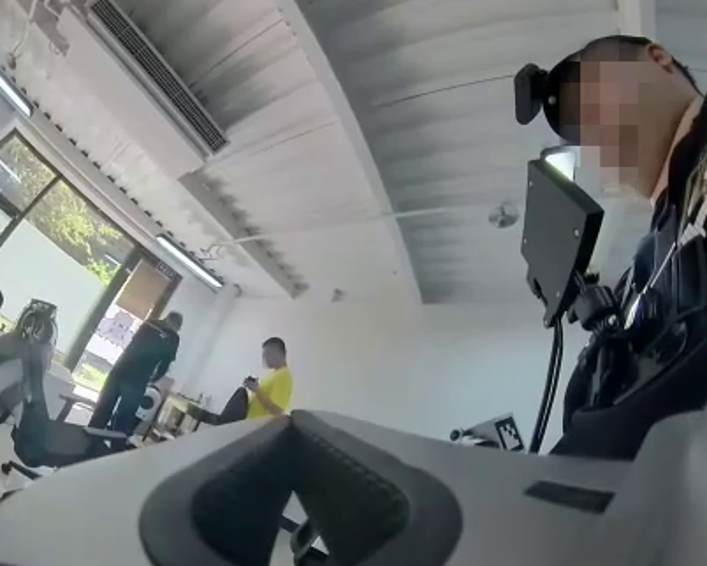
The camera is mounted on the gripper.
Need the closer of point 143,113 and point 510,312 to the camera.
Point 143,113.
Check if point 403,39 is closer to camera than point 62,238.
Yes.
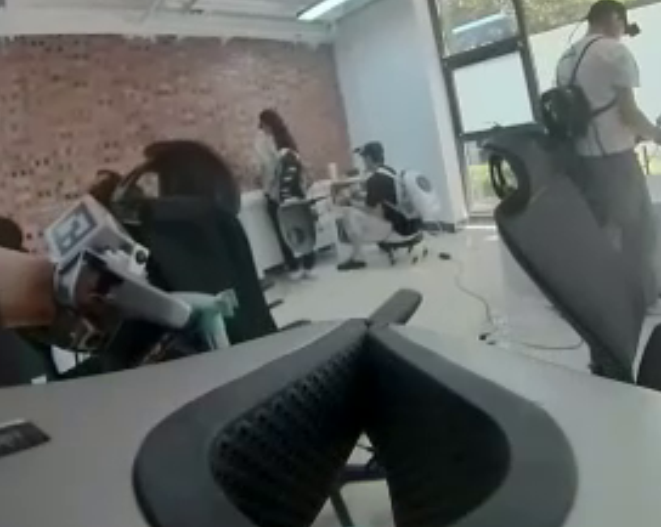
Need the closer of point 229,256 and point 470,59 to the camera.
Point 229,256.
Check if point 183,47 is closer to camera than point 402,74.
Yes.
